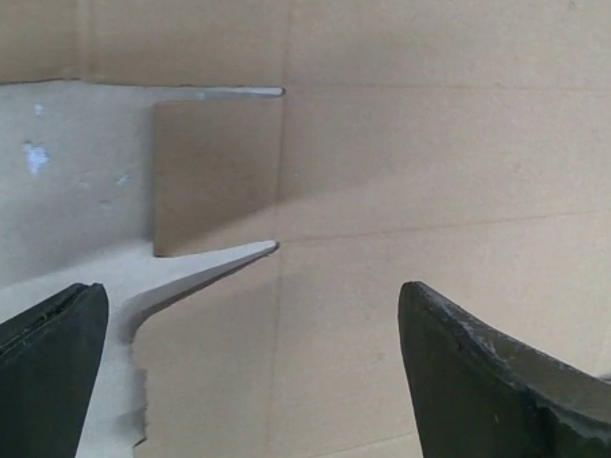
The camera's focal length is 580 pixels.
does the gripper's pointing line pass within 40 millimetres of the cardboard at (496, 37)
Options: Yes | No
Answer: No
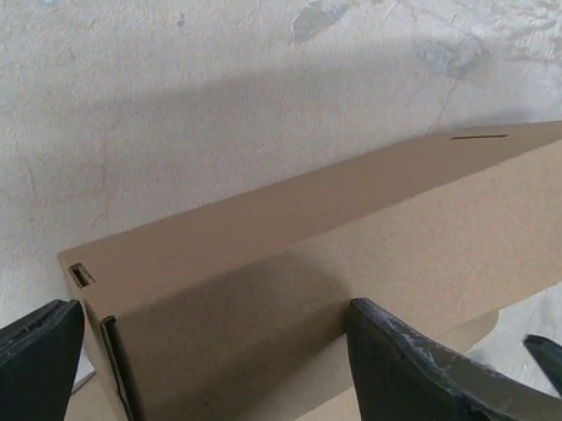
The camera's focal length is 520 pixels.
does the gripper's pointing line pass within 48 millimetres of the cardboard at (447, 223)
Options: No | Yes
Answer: No
